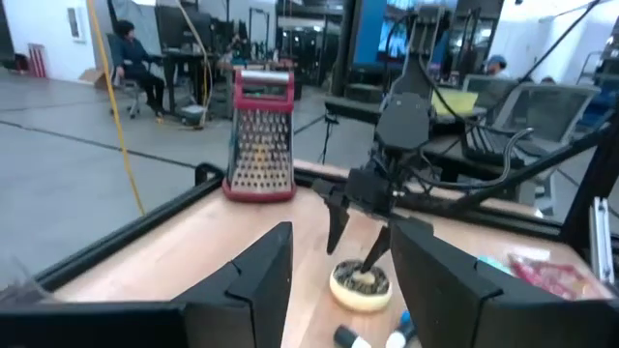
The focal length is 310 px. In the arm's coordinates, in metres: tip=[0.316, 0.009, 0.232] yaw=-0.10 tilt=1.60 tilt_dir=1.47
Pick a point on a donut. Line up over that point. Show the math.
Donut: at (362, 290)
Where the gripper would land: below the picture
Offset right in the picture ≈ 0.077 m
Offset up in the picture ≈ 0.230 m
Picture right, in the arm's axes = (cos(yaw), sin(yaw)) = (cos(-0.10), sin(-0.10)) = (0.995, -0.100)
Picture up, in the arm's axes = (-sin(yaw), cos(yaw)) = (0.100, 0.995)
Move = offset right × picture right + offset up × picture up = 0.077 × (0.995, -0.100) + 0.230 × (0.100, 0.995) = (0.100, 0.221) m
Target = tip + move = (0.316, 0.009) + (0.100, 0.221) = (0.416, 0.230) m
Distance to move = √(0.100² + 0.221²) = 0.243 m
Lined up before moving (within 0.02 m)? 0.243 ≥ 0.02, so no
